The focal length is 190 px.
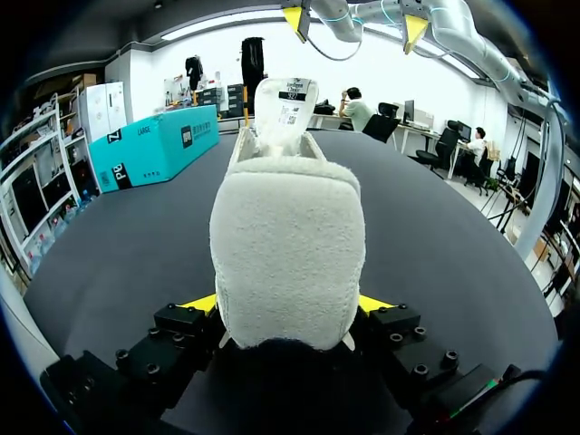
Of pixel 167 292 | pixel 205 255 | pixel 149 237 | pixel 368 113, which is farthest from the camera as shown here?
pixel 368 113

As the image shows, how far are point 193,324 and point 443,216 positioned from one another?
1.169 ft

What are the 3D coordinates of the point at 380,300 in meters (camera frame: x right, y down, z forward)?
(0.078, 0.066, 0.140)

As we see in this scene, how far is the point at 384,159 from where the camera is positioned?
1.597 ft

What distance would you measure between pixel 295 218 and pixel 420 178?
1.532ft

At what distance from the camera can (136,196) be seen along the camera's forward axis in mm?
316

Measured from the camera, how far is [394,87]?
2353 millimetres

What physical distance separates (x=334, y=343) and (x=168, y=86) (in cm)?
395.7

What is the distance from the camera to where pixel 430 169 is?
229.8 cm

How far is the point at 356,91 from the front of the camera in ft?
6.428

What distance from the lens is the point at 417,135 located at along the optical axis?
106.39 inches

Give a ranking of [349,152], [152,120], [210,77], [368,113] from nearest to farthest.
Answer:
1. [152,120]
2. [349,152]
3. [368,113]
4. [210,77]

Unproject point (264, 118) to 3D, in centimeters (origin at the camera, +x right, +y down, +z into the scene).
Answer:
(-1.8, -7.8, 12.9)

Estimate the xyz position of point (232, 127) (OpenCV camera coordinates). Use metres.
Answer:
(-0.962, -1.635, 2.913)

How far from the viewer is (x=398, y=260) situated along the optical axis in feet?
0.576

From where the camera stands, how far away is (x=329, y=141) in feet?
2.049

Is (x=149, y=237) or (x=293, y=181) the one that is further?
(x=149, y=237)

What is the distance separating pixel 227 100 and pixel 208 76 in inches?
25.63

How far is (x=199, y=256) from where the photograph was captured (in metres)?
0.184

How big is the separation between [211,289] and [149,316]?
0.067m

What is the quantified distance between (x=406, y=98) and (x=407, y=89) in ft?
0.634

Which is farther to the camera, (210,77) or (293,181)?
(210,77)

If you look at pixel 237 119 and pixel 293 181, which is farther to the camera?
pixel 237 119
